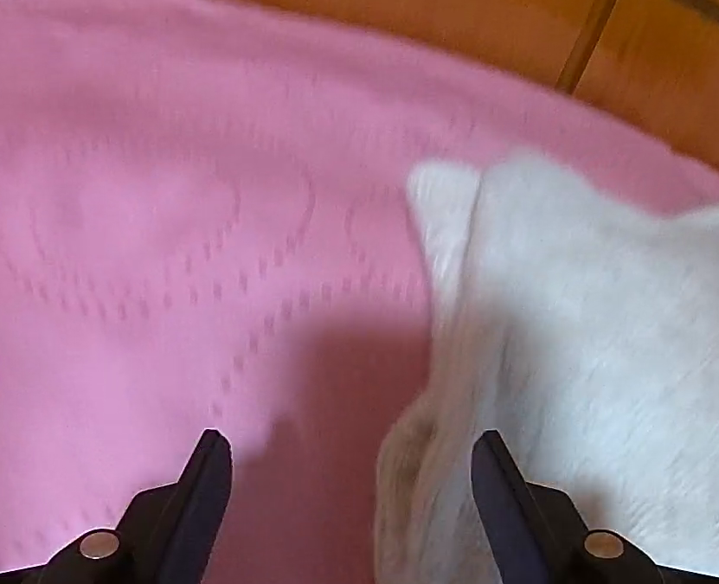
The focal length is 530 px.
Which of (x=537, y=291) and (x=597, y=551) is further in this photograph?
(x=537, y=291)

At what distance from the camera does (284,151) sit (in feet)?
0.894

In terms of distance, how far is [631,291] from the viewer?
0.187m

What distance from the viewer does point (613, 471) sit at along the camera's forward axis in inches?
5.70

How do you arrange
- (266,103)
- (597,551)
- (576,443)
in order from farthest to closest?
(266,103) > (576,443) > (597,551)

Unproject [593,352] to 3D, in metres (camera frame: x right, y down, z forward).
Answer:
(0.078, 0.020, 0.166)

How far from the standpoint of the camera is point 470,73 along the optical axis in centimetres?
43.0

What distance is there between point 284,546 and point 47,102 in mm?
278

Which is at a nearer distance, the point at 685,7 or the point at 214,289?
the point at 214,289

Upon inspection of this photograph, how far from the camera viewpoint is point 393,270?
9.00 inches

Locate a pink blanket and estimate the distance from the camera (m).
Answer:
(8, 253), 0.187 m

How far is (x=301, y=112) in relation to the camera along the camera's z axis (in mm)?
307

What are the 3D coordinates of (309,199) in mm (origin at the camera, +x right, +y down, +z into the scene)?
(-24, -44, 250)

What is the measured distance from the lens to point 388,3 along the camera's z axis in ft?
1.509

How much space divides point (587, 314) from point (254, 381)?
0.385 ft

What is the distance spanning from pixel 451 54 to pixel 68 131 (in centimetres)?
34.4

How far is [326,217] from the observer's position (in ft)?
0.795

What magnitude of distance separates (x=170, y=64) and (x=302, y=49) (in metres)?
0.108
